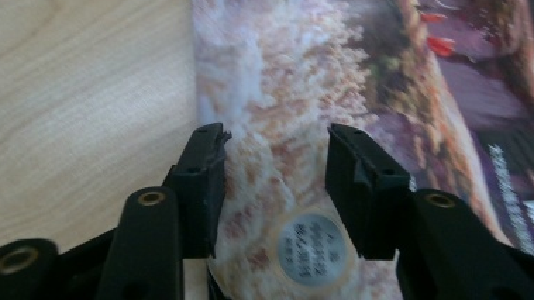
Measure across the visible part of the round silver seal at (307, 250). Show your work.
Actual size ≈ 2.1 cm
Edges: (278, 250), (345, 250)
Size in the image = 345 − 278 = 67 px
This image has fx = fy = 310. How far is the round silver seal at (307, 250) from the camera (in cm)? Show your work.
Depth = focal length × actual size / size in the image = 310 × 2.1 / 67 = 9.7 cm
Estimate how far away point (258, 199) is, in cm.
9.6
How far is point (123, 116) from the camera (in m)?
0.119
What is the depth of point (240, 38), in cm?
12.4
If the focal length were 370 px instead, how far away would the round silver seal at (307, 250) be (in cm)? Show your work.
Depth = focal length × actual size / size in the image = 370 × 2.1 / 67 = 11.6 cm
